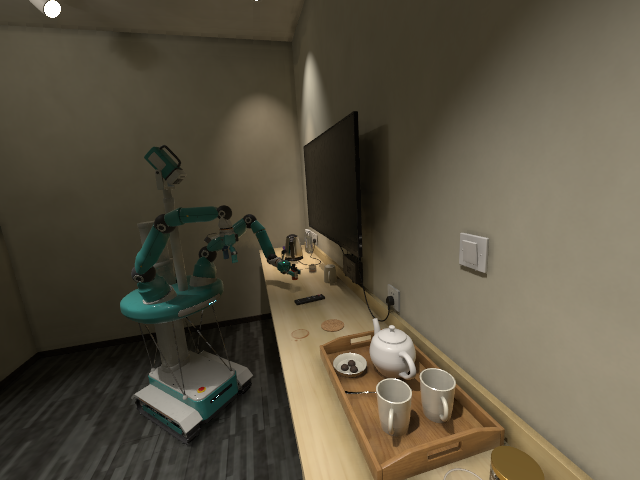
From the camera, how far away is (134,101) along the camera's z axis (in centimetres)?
229.1

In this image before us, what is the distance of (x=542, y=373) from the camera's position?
0.561m

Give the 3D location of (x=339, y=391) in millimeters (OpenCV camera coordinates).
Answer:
(54, 421, 777)

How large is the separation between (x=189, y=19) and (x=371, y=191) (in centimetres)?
204.5

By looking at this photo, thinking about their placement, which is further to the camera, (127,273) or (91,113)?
(127,273)

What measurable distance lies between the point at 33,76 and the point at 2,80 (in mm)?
199

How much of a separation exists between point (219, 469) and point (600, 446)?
1.544 m

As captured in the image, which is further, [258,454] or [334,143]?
[258,454]

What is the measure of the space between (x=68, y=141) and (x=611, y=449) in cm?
325.1

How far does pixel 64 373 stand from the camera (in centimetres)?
221.7

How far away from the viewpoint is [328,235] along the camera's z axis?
1.579 m

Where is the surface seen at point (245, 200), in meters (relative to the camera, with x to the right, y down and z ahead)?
(-0.705, -0.374, 2.649)

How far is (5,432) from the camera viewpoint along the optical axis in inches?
66.35

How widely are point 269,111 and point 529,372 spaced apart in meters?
2.611

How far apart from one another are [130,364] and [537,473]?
269.5cm

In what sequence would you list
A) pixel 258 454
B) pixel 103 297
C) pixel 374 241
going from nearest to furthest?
pixel 374 241, pixel 258 454, pixel 103 297

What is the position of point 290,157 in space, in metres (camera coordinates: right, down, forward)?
(-0.282, -0.790, 2.681)

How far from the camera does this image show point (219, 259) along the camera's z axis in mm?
2687

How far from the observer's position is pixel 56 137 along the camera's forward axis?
2.206m

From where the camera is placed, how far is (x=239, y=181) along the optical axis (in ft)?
8.546

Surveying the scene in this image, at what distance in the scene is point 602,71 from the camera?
1.373 feet

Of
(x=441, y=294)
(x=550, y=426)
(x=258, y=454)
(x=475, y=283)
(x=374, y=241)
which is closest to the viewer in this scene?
(x=550, y=426)

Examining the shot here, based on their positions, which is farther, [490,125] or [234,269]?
[234,269]
